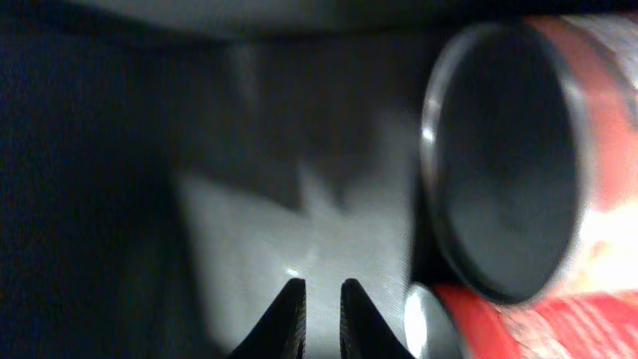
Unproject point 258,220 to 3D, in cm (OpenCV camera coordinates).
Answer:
(-2.4, 1.6, 12.5)

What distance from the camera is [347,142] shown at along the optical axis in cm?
11.8

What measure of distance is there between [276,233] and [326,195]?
25 mm

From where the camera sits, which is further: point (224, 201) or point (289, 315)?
point (224, 201)

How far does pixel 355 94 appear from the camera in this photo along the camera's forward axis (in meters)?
0.115

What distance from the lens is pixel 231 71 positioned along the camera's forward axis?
0.114m

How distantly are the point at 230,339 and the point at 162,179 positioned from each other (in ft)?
0.237

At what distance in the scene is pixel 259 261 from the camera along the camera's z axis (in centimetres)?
12.9

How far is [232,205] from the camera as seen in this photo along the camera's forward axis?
0.125 metres

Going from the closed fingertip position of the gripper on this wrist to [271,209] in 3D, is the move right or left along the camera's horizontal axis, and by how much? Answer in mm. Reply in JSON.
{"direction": "left", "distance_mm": 18}

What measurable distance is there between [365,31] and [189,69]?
0.207 feet

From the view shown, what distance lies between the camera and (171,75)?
4.53 inches

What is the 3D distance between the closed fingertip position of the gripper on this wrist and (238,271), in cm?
4.8

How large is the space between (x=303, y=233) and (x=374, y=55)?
0.230ft

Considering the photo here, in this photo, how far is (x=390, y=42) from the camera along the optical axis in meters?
0.111

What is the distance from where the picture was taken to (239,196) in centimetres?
12.4

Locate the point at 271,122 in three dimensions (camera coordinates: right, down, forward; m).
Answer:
(-0.018, -0.021, 0.117)

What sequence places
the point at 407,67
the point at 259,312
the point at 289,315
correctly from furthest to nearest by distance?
the point at 259,312
the point at 407,67
the point at 289,315

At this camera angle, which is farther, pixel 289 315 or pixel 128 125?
pixel 128 125

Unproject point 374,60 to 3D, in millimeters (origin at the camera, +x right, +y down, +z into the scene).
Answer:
(18, -42, 112)

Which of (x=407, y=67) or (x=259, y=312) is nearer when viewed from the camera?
(x=407, y=67)

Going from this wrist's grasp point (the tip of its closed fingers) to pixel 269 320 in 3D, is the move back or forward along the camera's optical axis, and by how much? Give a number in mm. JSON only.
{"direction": "back", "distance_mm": 28}

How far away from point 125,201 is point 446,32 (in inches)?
5.30

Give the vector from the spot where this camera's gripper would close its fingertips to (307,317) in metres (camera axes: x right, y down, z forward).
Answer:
(-0.005, 0.022, 0.037)

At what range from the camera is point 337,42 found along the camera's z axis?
0.366 feet

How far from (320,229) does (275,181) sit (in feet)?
0.083

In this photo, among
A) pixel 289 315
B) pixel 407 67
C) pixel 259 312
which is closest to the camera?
pixel 289 315
